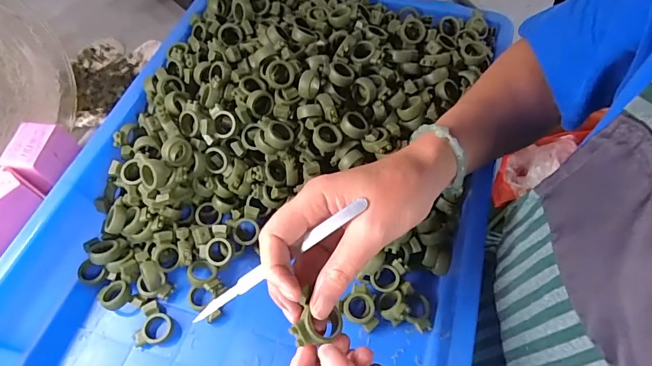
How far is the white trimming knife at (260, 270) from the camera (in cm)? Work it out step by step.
Edge pixels: (193, 321), (368, 201)
Physical size across the view ≈ 14.1 cm
Size in the image = √((368 - 193)² + (321 - 201)²) = 212 px
Focal length ≈ 410 px
Depth = focal length × physical size / size in the image = 410 × 14.1 / 212 = 27.3 cm
